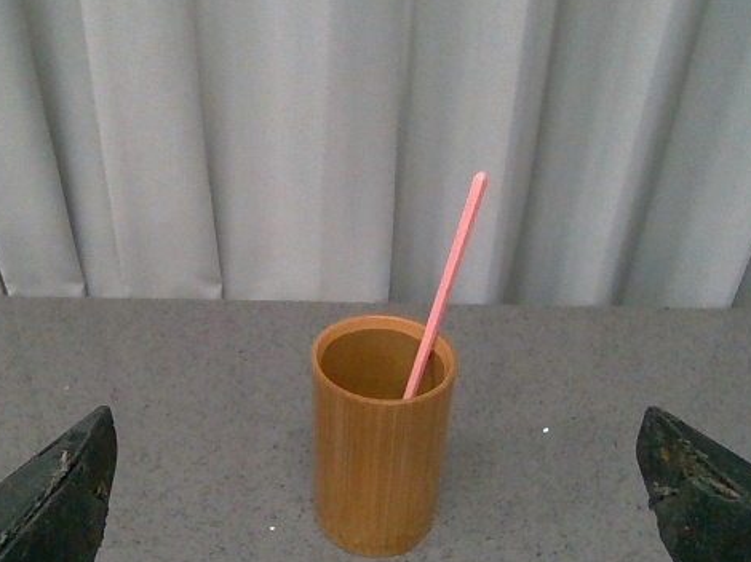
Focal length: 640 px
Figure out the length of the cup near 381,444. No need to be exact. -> 15 cm
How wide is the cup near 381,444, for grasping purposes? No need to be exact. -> 7 cm
